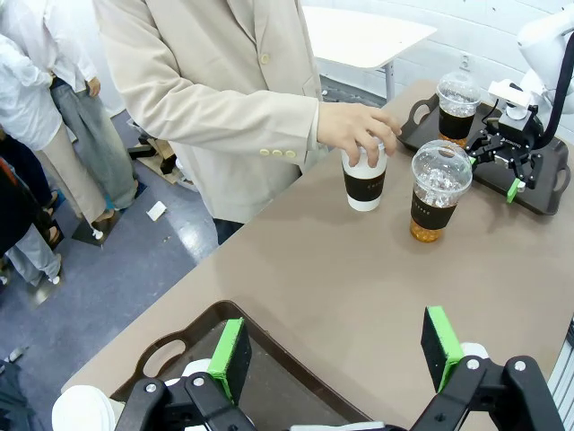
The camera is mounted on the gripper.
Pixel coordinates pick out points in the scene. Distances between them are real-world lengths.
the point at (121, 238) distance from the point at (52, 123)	0.84 m.
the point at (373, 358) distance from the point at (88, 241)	2.06 m.
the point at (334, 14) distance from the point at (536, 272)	1.49 m.
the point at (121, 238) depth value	1.87 m.
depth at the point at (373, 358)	0.42 m.
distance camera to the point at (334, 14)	1.40 m.
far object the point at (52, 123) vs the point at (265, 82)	The point at (52, 123).
